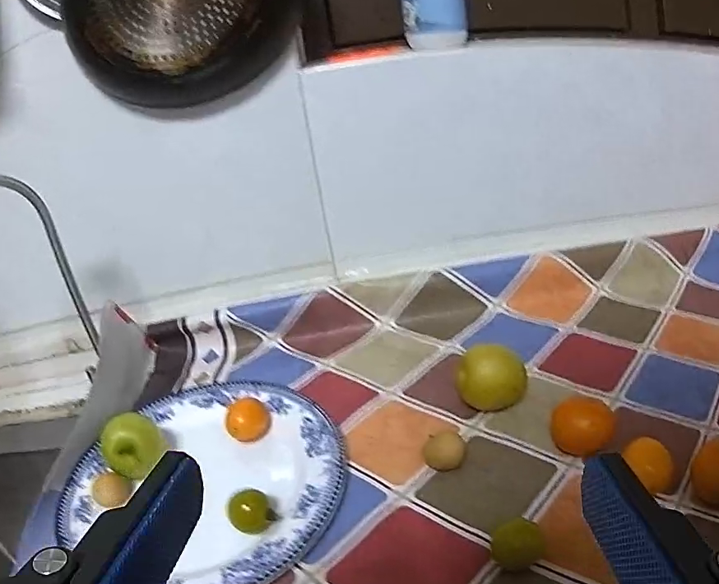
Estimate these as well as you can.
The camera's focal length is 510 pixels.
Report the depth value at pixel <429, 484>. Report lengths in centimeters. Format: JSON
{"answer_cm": 30.0}
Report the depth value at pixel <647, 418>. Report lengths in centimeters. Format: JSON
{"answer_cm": 31.0}
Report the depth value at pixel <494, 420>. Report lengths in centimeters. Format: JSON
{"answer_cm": 34.3}
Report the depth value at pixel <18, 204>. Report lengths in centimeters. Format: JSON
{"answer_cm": 44.4}
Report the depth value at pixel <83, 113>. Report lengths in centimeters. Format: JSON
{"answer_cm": 41.4}
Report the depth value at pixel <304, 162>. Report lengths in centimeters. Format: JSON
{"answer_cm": 45.4}
